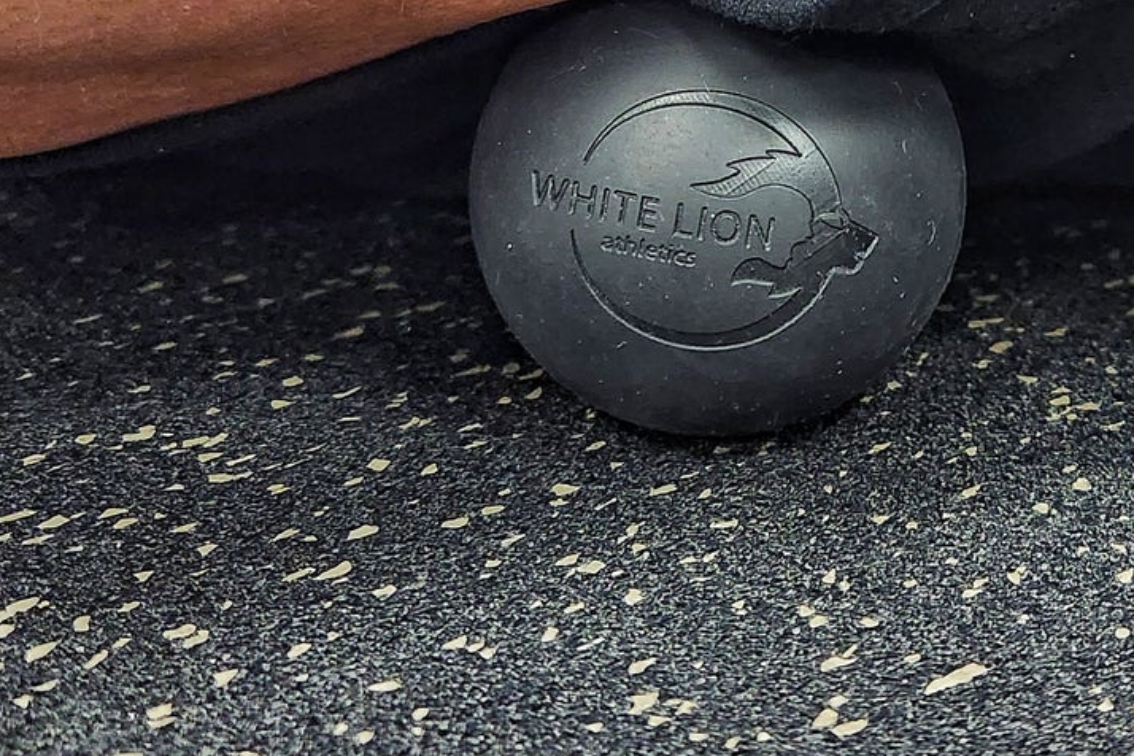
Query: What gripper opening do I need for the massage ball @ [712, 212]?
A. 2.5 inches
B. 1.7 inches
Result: A
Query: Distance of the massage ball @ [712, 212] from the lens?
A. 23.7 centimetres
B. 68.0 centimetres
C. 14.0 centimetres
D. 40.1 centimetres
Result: D
